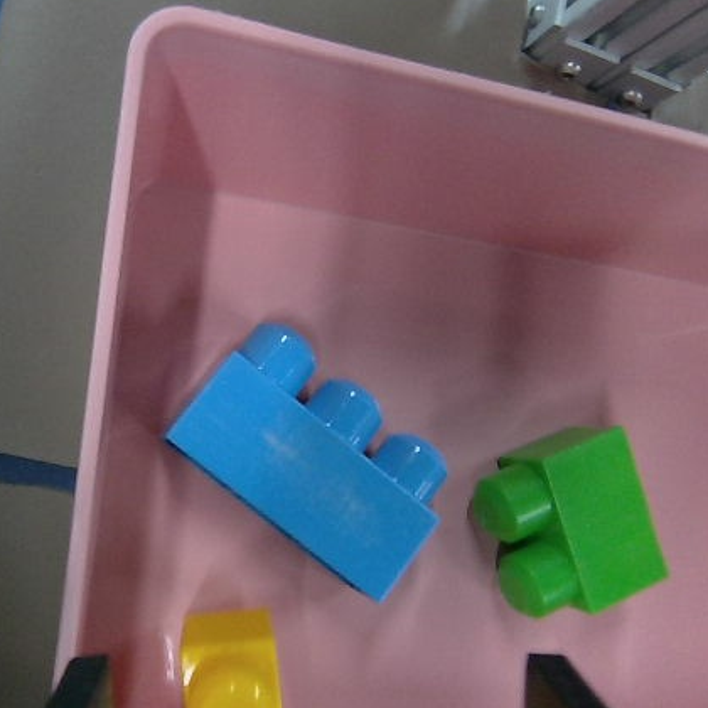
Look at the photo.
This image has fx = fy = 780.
(1) Estimate the green brick at (x=567, y=511)'s real width, not how big it looks in the image.
Solution: 0.056 m
(2) So which is further, the yellow block at (x=230, y=646) or the green brick at (x=567, y=511)?
Solution: The green brick
